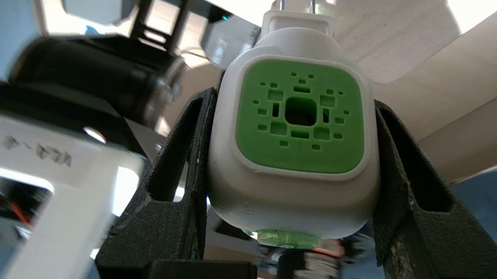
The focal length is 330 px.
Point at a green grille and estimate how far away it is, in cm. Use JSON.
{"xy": [300, 109], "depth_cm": 10.8}
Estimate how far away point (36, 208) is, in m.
0.41
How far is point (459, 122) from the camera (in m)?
1.41
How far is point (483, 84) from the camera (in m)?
1.25
